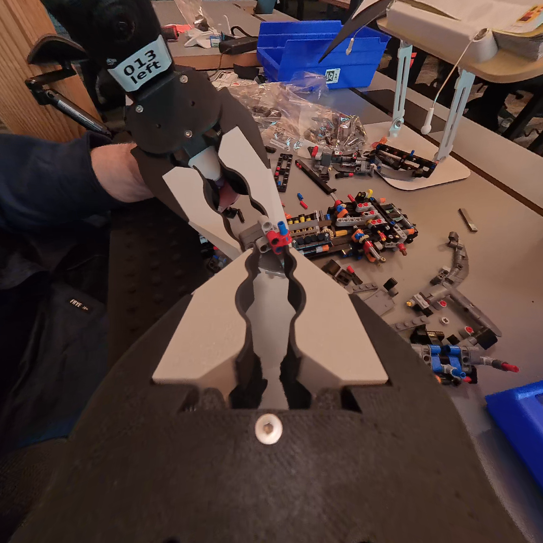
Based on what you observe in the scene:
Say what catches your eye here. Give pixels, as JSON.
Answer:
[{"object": "long built chassis", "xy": [352, 232]}]

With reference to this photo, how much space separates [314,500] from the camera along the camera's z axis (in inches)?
1.58

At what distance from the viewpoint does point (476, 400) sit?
0.656ft

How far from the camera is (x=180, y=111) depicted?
0.556 ft

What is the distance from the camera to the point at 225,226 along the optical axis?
169 mm

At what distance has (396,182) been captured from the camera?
14.98 inches

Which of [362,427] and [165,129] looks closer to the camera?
[362,427]

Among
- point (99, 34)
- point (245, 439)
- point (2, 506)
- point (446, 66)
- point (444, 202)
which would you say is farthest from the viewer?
point (446, 66)

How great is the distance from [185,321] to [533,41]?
1.231 ft

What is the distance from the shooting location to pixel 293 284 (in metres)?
0.104

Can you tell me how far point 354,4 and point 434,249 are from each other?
1.161 meters

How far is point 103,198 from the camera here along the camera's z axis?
293 mm

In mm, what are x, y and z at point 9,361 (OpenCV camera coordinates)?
(-311, 107, 271)

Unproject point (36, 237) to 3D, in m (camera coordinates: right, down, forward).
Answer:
(-0.348, -0.051, 0.338)

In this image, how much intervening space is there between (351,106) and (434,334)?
58.7 centimetres

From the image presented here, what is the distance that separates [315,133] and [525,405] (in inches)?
17.08

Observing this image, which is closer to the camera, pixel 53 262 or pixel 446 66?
pixel 53 262

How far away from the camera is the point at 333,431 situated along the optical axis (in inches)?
1.94
